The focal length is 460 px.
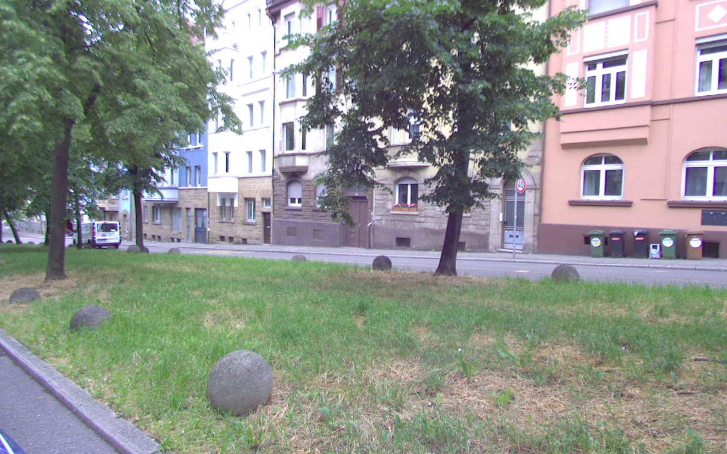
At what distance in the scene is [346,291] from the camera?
25.7 ft

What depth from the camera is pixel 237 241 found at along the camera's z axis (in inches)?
1314

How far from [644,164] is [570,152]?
252 centimetres

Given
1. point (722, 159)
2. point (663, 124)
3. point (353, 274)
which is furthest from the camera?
point (663, 124)

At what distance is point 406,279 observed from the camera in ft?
29.0

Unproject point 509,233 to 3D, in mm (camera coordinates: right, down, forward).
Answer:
(6107, 261, 19126)

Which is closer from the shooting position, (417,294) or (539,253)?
(417,294)

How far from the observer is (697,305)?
18.7ft

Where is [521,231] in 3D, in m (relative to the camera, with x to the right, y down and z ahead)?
(6.49, 0.19, 18.76)

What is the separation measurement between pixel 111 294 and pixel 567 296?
26.9 feet

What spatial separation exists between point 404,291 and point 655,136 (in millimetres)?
12605

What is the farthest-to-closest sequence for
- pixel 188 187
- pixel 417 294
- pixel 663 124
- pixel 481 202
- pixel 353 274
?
pixel 188 187 > pixel 663 124 > pixel 353 274 > pixel 481 202 > pixel 417 294

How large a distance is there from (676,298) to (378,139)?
513cm

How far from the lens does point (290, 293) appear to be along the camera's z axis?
740 centimetres

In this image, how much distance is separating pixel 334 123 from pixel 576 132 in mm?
11954

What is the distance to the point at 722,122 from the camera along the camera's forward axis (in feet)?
45.5

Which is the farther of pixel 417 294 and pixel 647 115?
pixel 647 115

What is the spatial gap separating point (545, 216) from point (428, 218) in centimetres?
558

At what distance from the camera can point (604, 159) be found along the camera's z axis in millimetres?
16454

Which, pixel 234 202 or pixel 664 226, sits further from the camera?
pixel 234 202

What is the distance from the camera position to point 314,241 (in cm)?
2735

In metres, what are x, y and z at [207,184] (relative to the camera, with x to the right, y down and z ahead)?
(-12.22, -3.21, 36.33)

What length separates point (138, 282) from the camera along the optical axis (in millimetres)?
9569
